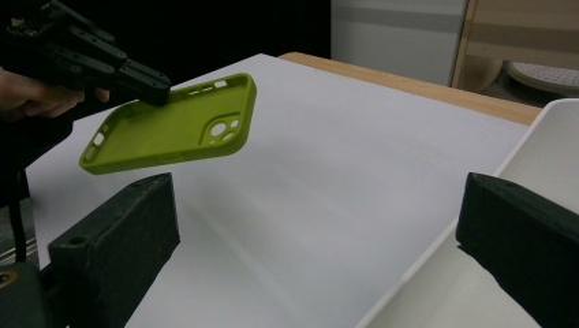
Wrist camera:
The spot at pixel (434, 78) sits 138.8 cm from the camera.
The green phone case @ (171, 126) sits 23.9 cm from the camera.
The spot at pixel (559, 182) sits 24.4 cm from the camera.
The spot at pixel (402, 32) sits 134.6 cm from the camera.
